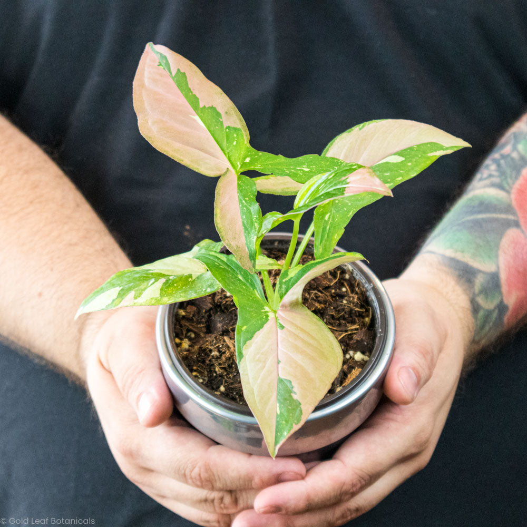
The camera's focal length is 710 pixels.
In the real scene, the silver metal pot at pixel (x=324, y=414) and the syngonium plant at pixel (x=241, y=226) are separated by 111 mm, point to point.
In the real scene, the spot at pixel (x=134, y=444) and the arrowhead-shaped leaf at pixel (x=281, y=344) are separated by 176 mm, point to point.
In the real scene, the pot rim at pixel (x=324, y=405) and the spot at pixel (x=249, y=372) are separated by 63 mm, point to point.
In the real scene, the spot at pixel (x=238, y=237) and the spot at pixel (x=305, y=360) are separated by 64 mm, point to point.
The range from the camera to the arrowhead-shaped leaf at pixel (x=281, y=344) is 335 mm.
